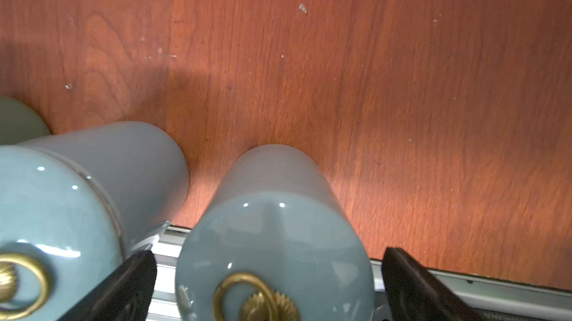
How far away along the pointing direction is the grey-blue tea canister located at x=266, y=185 from the gripper fingertips, in cm? Leave out the unit.
Answer: 1.0
Where is the grey-blue tea canister located at x=266, y=185 left-right relative to the gripper fingers, and how far, in cm? Leave out the unit. Use signs: + is left.
Answer: 0.3
Is the tool tip left of the blue canister located at x=51, y=192?
Answer: No
